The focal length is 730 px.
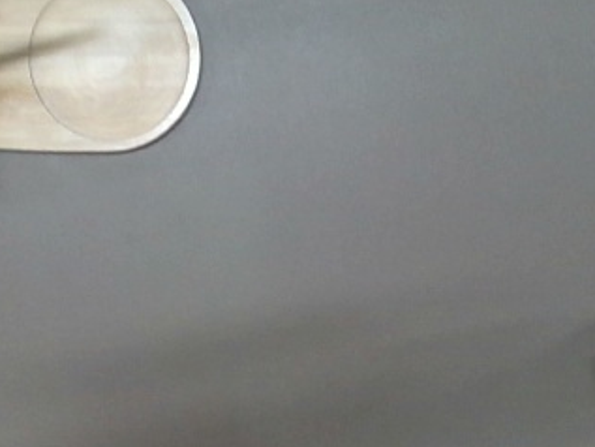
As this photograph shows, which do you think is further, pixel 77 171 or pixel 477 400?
pixel 477 400

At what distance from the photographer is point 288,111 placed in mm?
558

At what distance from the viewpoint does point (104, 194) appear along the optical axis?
549 mm

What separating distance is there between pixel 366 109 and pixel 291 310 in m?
0.162

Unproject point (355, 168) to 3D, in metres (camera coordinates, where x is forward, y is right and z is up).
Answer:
(0.566, 0.042, 0.041)

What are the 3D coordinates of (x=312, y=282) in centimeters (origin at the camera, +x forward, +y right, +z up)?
(56.8, 1.0, -4.7)

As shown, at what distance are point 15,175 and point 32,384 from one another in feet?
0.542

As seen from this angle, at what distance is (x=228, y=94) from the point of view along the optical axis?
1.815ft

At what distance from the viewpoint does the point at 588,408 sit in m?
0.595

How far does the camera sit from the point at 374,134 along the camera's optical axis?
565mm

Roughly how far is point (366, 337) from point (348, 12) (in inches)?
9.63

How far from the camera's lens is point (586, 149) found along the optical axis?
1.906 feet

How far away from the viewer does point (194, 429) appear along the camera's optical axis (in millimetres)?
567

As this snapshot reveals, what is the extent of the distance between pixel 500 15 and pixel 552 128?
92 mm

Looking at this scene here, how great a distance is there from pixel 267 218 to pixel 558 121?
0.751 ft

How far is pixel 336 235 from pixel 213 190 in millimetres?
101

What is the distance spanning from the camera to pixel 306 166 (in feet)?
1.844

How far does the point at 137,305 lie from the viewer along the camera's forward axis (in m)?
0.556

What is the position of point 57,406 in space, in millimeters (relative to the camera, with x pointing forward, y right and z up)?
(556, -192, -146)
